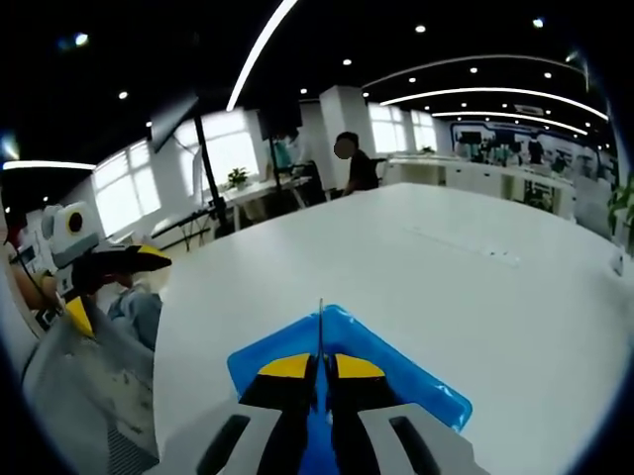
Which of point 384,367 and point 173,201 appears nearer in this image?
point 384,367

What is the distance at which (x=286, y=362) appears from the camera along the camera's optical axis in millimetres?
89

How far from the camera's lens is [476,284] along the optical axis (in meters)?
0.254

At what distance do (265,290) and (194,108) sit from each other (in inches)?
26.18

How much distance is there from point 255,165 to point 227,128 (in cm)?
103.0

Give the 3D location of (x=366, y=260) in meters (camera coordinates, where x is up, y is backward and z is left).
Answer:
(-0.013, -0.384, -0.086)

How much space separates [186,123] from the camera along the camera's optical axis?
2873 mm

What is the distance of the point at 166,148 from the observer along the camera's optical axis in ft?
9.387

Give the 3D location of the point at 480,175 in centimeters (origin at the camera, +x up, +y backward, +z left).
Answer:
(87.3, -170.0, -179.2)

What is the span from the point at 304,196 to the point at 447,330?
2.359 metres

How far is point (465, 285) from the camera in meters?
0.261

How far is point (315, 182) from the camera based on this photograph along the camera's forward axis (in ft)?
8.344

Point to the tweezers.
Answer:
(321, 331)

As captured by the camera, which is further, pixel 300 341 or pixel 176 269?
pixel 176 269

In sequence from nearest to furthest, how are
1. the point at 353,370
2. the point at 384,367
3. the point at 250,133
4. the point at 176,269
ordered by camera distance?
the point at 353,370 < the point at 384,367 < the point at 176,269 < the point at 250,133

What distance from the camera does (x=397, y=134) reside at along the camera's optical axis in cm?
468.1

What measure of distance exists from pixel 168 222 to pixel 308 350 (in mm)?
837

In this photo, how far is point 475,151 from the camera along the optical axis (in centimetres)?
341.9
